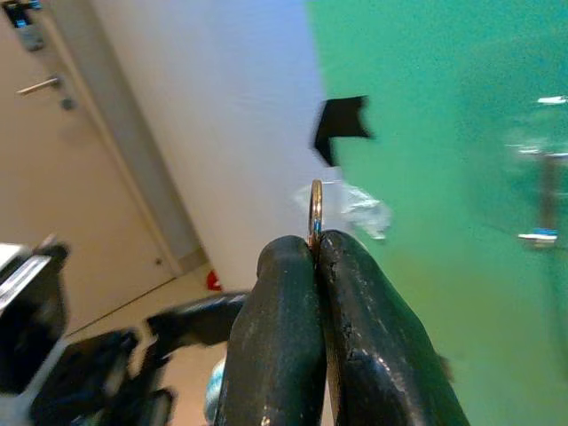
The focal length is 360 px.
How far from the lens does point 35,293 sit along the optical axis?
0.15 meters

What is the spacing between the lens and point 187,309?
179 mm

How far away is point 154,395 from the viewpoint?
17.2cm

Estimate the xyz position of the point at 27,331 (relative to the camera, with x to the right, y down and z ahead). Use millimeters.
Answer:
(-103, 50, 143)

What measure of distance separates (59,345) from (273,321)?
0.480ft

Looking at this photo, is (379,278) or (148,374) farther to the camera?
(148,374)

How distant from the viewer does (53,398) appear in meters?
0.14

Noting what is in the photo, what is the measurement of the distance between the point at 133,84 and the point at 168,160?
16.1cm

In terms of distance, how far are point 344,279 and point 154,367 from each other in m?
0.14

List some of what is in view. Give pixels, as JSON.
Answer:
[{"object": "metal ring", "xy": [316, 206]}, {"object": "door", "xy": [54, 161]}]

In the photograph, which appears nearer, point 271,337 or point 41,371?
point 271,337

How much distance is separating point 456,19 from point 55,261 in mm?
179

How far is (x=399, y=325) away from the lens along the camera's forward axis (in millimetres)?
61

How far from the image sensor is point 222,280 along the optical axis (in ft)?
2.30

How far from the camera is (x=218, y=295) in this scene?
181mm

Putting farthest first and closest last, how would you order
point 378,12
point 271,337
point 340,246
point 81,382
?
1. point 81,382
2. point 378,12
3. point 340,246
4. point 271,337

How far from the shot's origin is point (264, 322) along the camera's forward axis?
6.2 cm

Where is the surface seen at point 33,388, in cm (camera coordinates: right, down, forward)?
(-10.1, 7.3, 14.3)
